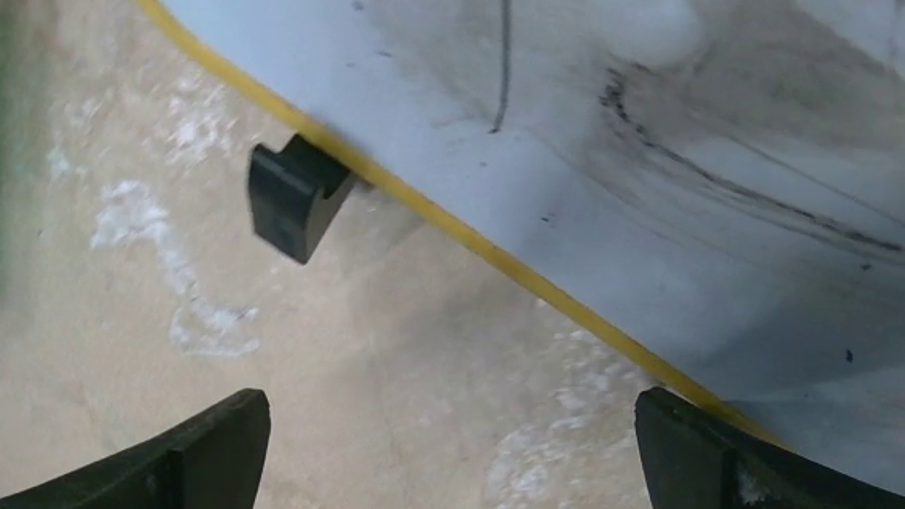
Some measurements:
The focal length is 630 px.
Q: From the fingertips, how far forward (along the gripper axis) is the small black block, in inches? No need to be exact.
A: 1in
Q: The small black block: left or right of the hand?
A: Left
